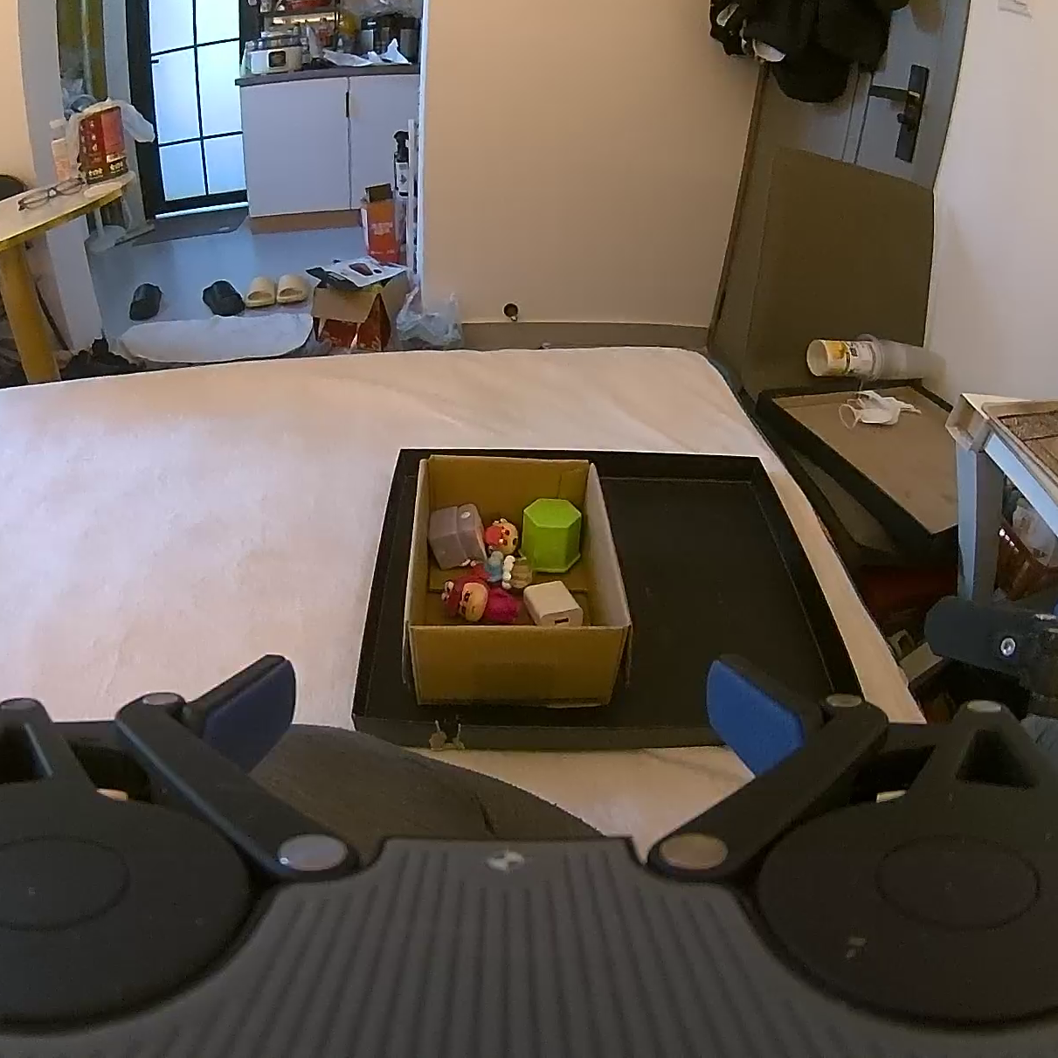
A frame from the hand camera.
Not the length, the width: how wide is the green cube at pixel (549, 523)? -> 5.3 cm
The cardboard box at pixel (461, 661) and the green cube at pixel (549, 523): which one is nearer to the camera? -> the cardboard box
